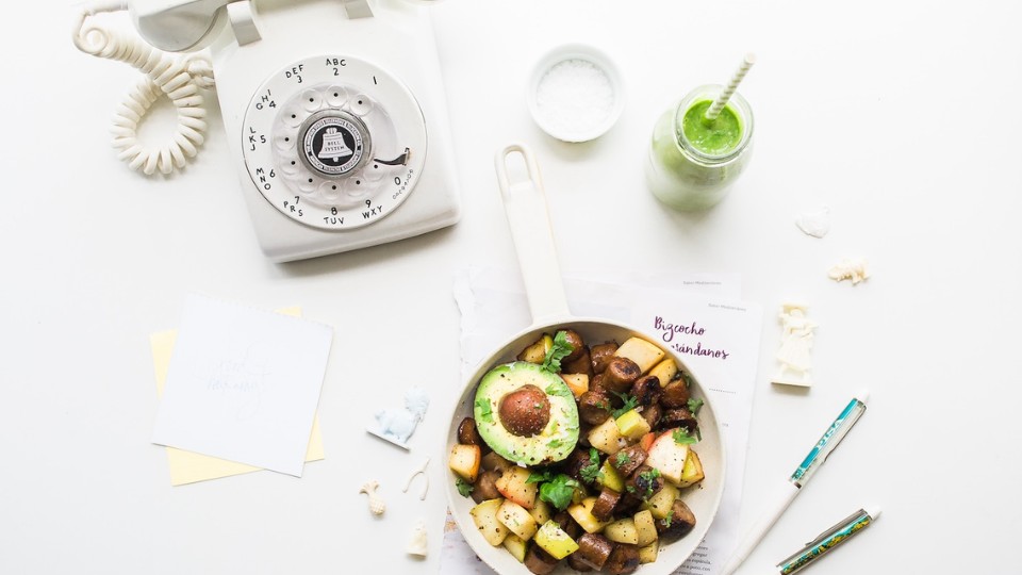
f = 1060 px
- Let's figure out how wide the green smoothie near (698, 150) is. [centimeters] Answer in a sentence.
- It measures about 6.6 centimetres.
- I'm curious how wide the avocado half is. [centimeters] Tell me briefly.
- 7.6 centimetres, roughly.
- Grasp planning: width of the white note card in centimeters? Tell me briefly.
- Somewhere near 12.0 centimetres.
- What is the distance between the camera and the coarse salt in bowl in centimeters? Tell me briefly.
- Somewhere near 75.8 centimetres.
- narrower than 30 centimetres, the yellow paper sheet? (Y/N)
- Y
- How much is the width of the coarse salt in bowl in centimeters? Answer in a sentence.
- That'd be about 6.7 centimetres.
